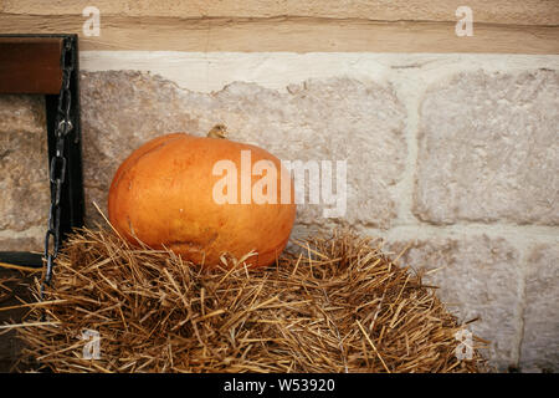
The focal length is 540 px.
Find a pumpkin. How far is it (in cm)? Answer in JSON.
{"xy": [203, 198], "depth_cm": 88.8}
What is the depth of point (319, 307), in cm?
87.9
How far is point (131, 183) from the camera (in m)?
0.92
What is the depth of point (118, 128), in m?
1.13
